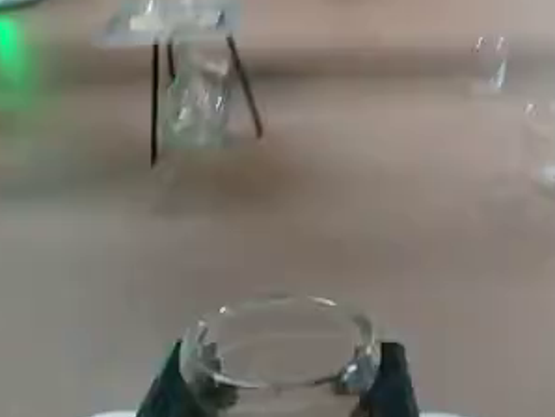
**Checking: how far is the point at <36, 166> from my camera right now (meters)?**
0.72 meters

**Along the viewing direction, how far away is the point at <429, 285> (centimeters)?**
52 centimeters

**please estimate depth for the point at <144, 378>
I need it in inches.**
19 inches

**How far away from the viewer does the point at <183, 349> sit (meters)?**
0.15 meters

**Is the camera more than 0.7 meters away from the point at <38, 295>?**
No

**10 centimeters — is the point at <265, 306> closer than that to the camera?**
No

